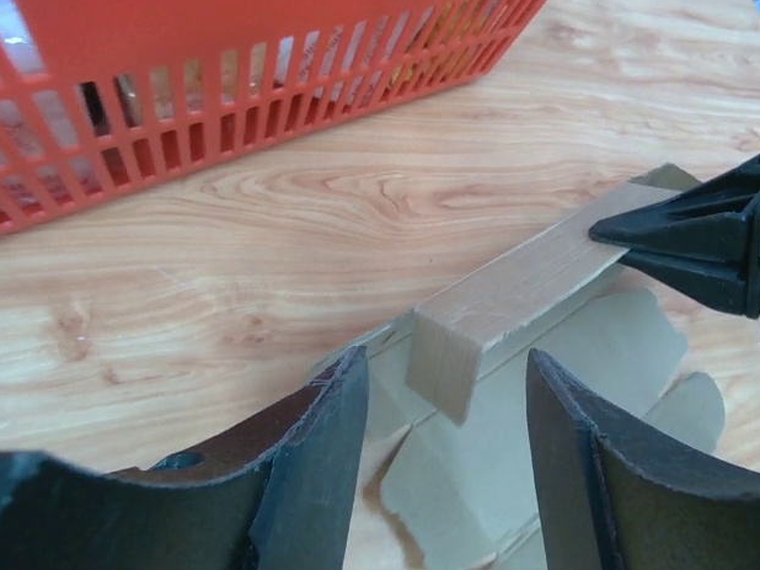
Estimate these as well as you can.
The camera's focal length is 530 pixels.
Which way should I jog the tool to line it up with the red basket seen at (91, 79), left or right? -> left
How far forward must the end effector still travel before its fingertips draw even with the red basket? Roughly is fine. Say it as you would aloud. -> one hundred twenty-one millimetres
